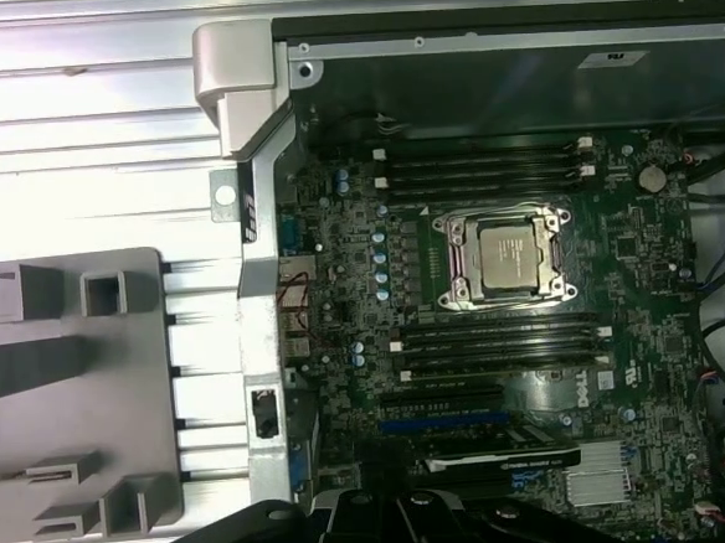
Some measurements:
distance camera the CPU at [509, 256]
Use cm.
35.5
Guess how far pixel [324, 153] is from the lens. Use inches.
14.2
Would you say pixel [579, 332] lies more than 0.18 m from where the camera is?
Yep
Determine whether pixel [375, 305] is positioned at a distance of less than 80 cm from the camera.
Yep
